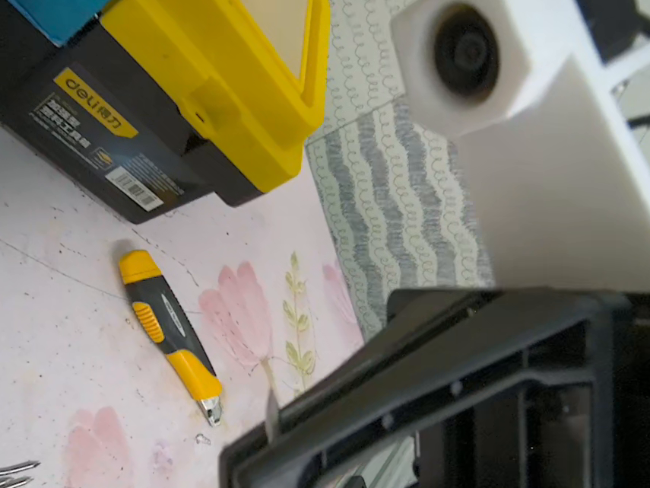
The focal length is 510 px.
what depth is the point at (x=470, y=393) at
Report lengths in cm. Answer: 10.4 cm
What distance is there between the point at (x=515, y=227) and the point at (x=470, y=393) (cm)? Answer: 5.7 cm
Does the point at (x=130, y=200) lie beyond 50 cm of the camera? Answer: no
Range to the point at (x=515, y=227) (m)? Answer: 0.146 m
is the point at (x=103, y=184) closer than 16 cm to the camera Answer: no
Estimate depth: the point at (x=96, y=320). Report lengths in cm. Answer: 35.4 cm
